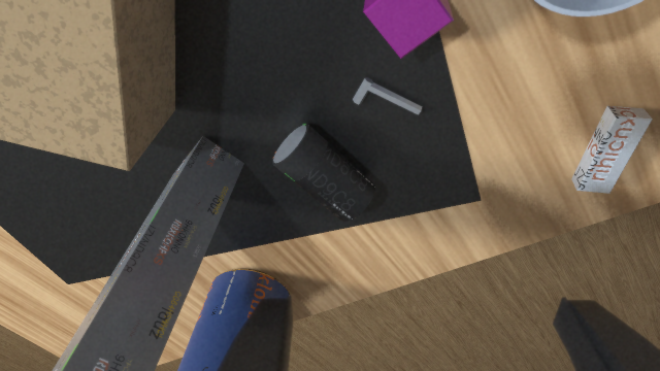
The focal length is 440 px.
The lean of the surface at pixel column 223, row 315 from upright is 0 degrees.
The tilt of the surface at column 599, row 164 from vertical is 89 degrees.
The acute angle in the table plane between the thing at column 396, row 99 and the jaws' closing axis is 26 degrees.
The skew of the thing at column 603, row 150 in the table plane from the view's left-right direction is 89 degrees.
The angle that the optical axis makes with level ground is 50 degrees.
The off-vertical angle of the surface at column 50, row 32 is 90 degrees.
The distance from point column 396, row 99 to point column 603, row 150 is 12.3 cm.
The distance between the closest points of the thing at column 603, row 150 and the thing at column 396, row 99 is 10.2 cm.
